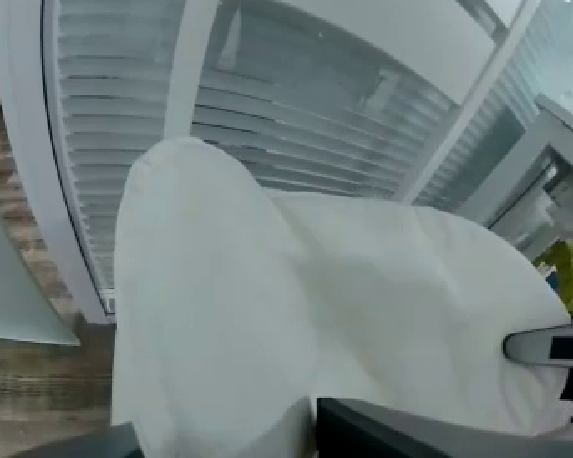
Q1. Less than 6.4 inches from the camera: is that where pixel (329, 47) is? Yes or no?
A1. no

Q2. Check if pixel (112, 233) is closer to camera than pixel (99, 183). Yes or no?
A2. no

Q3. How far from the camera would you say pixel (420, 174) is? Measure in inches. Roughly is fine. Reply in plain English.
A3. Approximately 14 inches.

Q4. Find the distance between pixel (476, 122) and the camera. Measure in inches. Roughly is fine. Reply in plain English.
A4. Looks like 17 inches.

